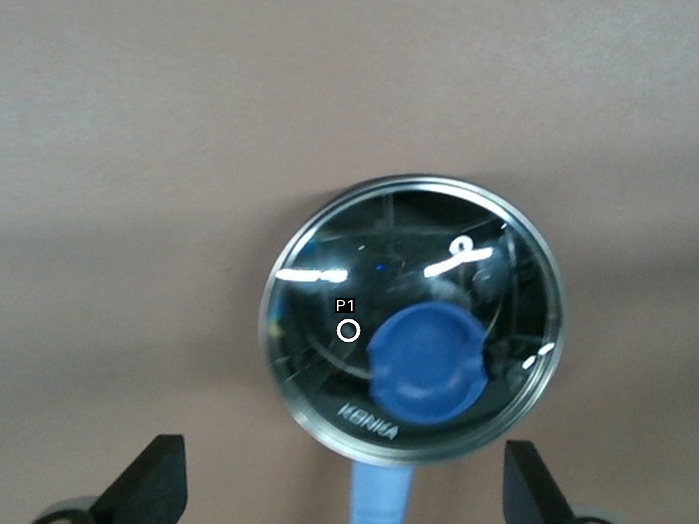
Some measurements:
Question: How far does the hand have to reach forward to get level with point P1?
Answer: 5.8 in

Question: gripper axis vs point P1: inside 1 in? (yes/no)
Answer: yes

